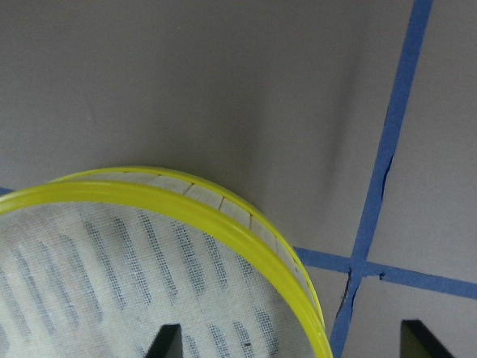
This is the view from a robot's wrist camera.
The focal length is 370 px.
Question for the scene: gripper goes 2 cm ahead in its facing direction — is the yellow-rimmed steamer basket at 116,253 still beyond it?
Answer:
yes
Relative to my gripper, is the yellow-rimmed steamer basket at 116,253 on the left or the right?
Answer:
left
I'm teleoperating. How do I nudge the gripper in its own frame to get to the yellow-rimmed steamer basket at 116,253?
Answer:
left by 8.7 cm, up by 2.6 cm and forward by 3.5 cm
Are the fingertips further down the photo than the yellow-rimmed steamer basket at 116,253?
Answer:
yes
